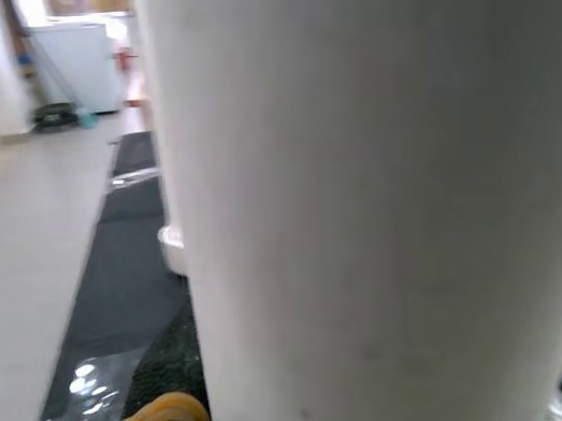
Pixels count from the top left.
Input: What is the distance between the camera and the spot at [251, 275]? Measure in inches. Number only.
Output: 2
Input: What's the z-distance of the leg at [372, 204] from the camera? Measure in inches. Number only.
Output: 2
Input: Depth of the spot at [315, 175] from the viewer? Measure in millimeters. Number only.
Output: 45
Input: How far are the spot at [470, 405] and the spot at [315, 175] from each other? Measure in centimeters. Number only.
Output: 4
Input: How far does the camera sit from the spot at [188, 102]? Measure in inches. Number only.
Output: 2
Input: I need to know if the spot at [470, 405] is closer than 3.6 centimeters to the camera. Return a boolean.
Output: false
